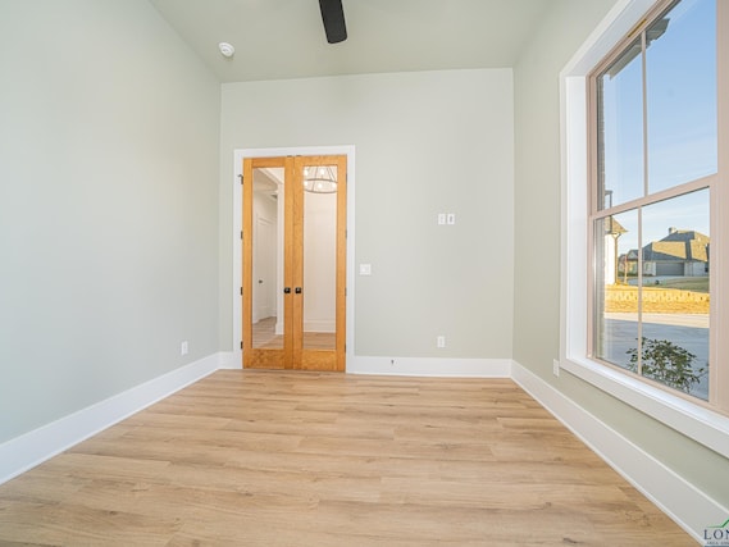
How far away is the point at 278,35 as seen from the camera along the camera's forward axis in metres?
2.74

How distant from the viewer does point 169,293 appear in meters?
2.72

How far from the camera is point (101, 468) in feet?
5.52

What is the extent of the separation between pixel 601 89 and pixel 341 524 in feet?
9.97

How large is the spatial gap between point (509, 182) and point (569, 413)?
2.23 m

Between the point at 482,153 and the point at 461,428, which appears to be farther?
the point at 482,153

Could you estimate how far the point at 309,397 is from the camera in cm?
258

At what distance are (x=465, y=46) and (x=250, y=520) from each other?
12.7ft

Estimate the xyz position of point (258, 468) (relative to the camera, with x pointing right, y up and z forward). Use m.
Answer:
(-0.58, -1.07, 1.63)

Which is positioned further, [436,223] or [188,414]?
[436,223]

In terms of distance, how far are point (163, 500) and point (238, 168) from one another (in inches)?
120

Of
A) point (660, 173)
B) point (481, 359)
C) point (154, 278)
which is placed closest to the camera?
point (660, 173)

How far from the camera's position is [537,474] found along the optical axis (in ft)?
4.95

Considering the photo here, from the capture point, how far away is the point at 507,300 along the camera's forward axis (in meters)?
3.02

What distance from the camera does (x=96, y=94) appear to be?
2.07 m

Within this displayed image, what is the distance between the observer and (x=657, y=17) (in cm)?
145

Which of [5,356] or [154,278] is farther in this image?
[154,278]

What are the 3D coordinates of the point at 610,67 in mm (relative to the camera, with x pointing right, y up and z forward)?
(1641, 1373, 1844)

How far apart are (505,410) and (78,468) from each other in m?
2.76

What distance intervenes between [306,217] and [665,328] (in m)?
3.04

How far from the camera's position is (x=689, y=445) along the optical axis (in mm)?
1160

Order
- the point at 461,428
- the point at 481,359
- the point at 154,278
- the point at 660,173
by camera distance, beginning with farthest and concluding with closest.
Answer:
the point at 481,359 > the point at 154,278 > the point at 461,428 > the point at 660,173

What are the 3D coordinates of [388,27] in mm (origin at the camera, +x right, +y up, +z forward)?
(225, 2185, 2569)
